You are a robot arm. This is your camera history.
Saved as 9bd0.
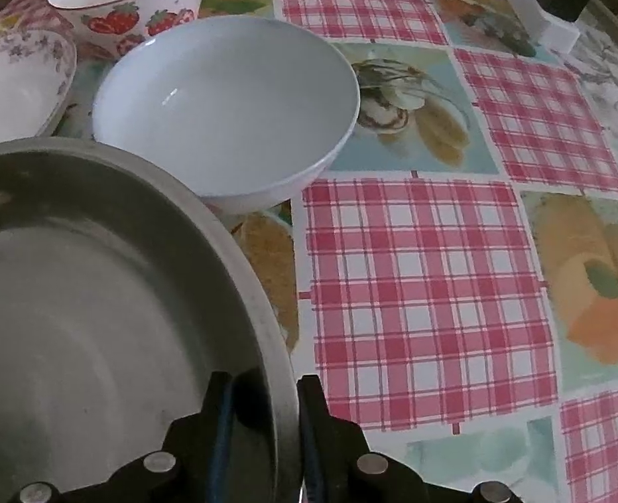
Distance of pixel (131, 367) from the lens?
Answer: 13.5 centimeters
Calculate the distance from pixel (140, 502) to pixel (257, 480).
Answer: 4.9 centimeters
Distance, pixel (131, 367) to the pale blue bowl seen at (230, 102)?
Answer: 13.2 centimeters
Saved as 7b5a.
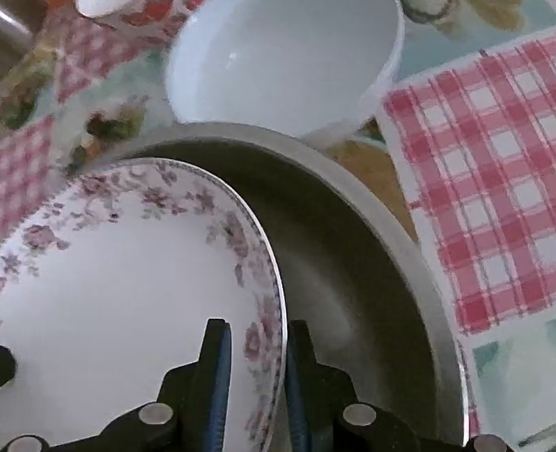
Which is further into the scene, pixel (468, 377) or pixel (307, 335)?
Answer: Pixel (468, 377)
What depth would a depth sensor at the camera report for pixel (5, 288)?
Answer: 18.7 centimeters
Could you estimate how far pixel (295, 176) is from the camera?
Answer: 15.5 centimeters
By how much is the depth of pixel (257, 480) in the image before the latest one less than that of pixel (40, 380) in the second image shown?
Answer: 7.5 centimeters
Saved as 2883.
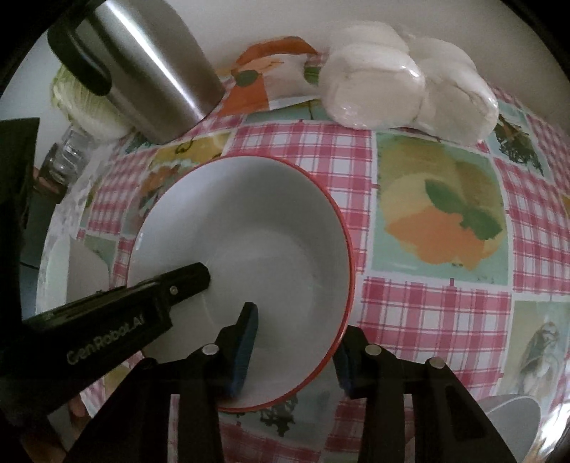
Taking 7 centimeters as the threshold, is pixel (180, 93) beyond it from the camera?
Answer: Yep
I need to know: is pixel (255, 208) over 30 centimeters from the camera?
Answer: Nope
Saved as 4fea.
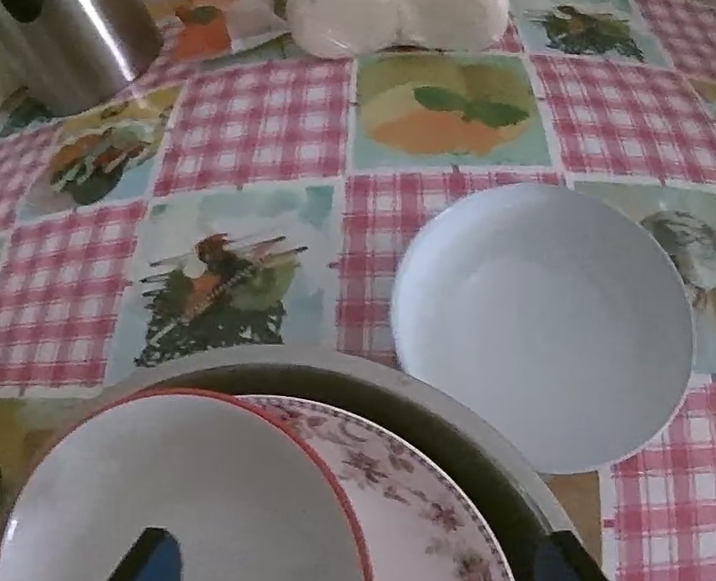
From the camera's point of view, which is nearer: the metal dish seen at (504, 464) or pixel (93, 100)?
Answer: The metal dish seen at (504, 464)
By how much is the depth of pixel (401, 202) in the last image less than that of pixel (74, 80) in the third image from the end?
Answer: 5.8 centimeters
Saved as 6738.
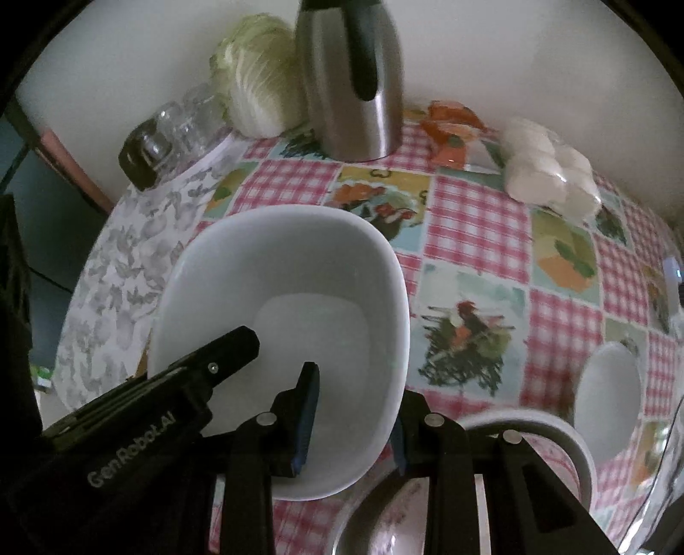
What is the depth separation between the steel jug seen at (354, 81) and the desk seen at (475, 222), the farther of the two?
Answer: 8.7 centimeters
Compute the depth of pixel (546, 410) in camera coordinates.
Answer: 18.5 centimeters
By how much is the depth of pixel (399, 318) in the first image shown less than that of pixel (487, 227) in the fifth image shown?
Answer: 7.9 centimeters
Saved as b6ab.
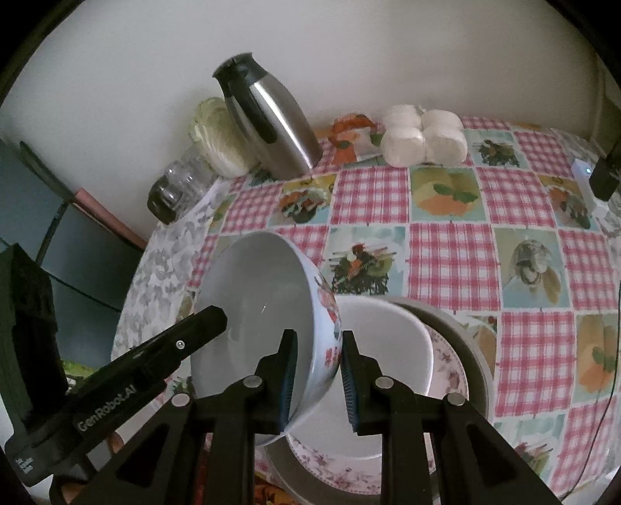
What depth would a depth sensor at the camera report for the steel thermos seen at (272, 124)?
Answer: 32.3 centimeters
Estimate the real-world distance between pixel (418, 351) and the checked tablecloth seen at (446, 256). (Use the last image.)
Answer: 18.7 centimeters
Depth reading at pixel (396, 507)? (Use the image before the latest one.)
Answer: 13.9 centimeters
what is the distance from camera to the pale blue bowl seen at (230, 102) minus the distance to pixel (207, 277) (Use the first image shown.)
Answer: 6.1 centimeters
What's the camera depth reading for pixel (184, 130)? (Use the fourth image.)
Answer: 33.2 centimeters
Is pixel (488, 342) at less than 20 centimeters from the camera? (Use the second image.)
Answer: Yep
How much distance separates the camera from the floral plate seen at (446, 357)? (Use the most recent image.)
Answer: 18.5 centimeters
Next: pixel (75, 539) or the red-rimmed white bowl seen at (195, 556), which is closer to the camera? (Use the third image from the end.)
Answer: Pixel (75, 539)
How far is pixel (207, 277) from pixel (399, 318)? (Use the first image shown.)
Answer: 9.2 centimeters
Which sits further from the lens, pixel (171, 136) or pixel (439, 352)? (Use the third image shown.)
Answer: Pixel (171, 136)
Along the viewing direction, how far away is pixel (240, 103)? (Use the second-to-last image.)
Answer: 26.4 centimeters
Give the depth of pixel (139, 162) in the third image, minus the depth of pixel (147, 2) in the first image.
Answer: 3.1 centimeters
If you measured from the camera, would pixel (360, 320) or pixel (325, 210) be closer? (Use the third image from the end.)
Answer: Pixel (360, 320)
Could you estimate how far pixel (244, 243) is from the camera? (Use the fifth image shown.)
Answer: 11.9 centimeters
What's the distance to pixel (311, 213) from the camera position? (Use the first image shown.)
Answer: 19.9 centimeters
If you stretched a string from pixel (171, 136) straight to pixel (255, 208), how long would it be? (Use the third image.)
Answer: 19.5 centimeters
